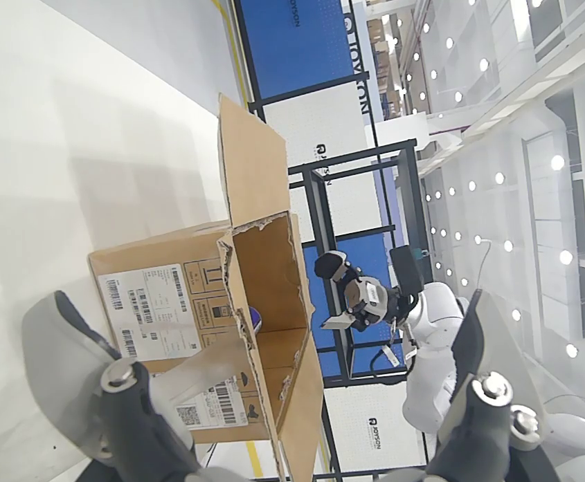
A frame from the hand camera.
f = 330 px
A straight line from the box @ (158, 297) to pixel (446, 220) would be 6.63 m long.
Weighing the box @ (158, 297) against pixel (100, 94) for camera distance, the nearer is the box @ (158, 297).
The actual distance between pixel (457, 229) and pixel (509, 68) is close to 2.77 m.
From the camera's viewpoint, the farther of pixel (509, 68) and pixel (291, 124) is pixel (509, 68).
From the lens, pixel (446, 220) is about 6.21 m away.
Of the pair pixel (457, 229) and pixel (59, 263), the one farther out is pixel (457, 229).
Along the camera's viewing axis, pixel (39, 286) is 0.29 m out.
